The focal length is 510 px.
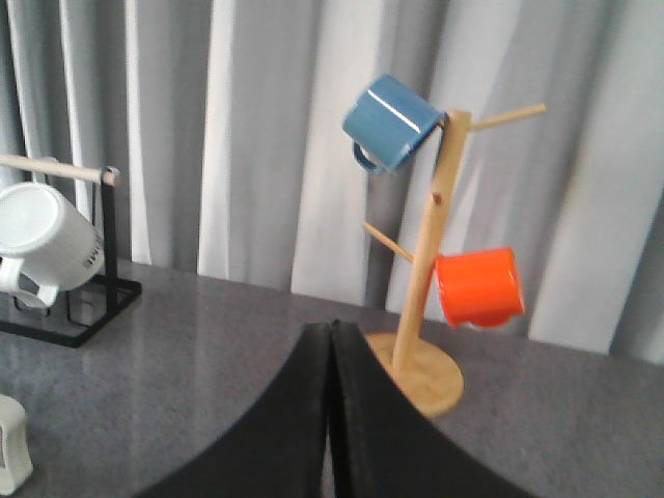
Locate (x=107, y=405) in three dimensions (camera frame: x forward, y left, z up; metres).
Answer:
(0.473, 0.203, -0.154)

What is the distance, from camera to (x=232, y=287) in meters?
0.695

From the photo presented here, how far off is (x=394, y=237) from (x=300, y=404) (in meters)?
0.601

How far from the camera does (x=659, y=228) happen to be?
0.585 m

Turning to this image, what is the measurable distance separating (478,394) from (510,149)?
269 millimetres

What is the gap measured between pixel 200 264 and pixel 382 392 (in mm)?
673

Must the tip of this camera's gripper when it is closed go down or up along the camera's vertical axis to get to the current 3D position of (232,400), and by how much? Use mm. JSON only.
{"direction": "down", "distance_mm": 126}

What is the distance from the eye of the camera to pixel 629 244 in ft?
1.884

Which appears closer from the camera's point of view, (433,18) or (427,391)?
(427,391)

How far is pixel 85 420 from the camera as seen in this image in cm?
45.2

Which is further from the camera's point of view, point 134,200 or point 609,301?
point 134,200

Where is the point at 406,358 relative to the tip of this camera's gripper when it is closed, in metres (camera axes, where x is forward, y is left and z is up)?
(0.428, -0.080, -0.097)

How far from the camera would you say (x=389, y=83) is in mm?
454

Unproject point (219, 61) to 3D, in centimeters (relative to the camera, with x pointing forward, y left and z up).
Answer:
(59.9, 12.7, 20.4)

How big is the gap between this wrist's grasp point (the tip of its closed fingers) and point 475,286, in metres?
0.378

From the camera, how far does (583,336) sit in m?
0.637

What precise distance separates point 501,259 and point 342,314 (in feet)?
0.820

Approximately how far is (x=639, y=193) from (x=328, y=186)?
1.135 feet

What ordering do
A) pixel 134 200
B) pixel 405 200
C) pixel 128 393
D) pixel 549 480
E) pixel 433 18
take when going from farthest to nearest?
1. pixel 134 200
2. pixel 405 200
3. pixel 433 18
4. pixel 128 393
5. pixel 549 480

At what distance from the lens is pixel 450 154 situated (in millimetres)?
444

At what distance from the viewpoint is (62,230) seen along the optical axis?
0.488m

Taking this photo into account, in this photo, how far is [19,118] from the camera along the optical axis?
0.726 m

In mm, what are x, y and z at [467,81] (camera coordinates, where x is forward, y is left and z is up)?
(556, -150, 168)

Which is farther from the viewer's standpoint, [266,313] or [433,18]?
[266,313]

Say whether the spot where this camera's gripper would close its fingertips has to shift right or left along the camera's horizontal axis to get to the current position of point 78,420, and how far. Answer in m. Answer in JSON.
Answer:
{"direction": "left", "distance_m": 0.222}

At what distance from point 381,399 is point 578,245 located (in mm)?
588

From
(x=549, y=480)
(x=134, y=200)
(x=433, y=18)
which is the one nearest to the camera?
(x=549, y=480)
